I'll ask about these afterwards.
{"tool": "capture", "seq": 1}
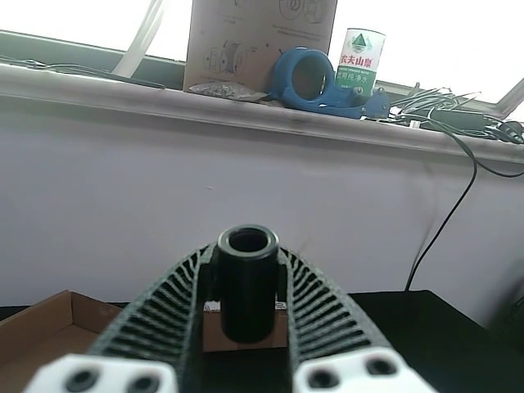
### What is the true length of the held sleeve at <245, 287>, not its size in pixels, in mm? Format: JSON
{"estimate_mm": 43}

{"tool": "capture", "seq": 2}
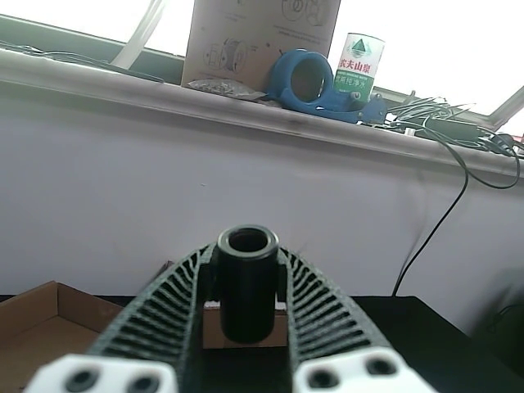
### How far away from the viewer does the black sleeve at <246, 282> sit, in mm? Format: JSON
{"estimate_mm": 121}

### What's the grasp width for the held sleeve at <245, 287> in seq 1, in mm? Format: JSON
{"estimate_mm": 21}

